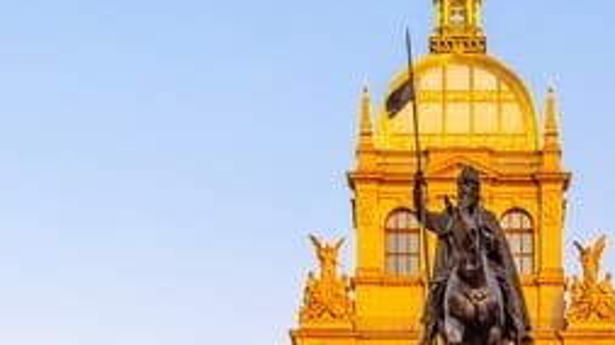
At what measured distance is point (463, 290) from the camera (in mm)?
34827

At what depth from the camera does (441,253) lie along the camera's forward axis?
3515cm

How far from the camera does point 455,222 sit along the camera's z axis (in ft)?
115

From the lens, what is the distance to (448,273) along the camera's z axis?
115 ft

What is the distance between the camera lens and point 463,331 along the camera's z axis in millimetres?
34897

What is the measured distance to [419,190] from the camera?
34.5 m
